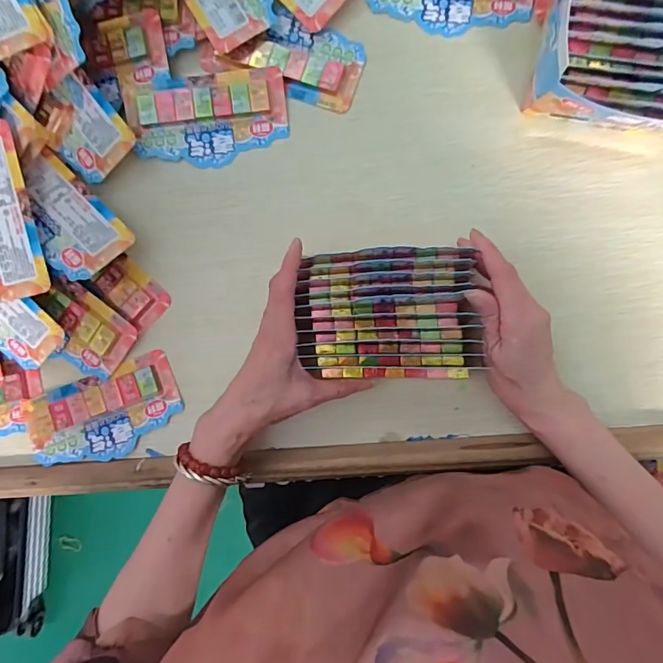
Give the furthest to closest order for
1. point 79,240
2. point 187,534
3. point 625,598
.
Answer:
1. point 79,240
2. point 187,534
3. point 625,598

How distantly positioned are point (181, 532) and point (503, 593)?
233mm

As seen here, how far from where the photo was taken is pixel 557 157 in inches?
15.96

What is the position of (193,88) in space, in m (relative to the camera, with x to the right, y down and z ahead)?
(-0.122, -0.216, 0.411)

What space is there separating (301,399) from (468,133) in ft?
0.91

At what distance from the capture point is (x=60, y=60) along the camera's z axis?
0.39 meters

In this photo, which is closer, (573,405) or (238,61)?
(573,405)

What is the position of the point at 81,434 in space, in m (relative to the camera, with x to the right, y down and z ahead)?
(-0.231, 0.095, 0.428)

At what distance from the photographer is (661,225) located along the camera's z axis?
0.40 meters

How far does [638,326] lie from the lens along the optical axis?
402mm

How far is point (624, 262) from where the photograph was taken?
1.311 ft

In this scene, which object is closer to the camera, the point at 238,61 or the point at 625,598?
the point at 625,598

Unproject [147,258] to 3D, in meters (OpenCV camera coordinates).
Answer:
(-0.172, -0.068, 0.432)

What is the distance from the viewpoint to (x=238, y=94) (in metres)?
0.41

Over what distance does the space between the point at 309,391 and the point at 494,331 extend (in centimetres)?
15.2

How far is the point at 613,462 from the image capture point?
34.3 cm

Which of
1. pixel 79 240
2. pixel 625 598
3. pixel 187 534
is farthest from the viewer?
pixel 79 240

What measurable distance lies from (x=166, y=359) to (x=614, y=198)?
42.4 cm

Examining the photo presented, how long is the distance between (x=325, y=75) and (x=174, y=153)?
15.5cm

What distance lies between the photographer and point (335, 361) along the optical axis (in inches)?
15.06

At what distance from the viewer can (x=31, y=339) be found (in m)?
0.41

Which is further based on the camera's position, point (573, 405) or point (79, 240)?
point (79, 240)

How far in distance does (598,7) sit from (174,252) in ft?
1.28
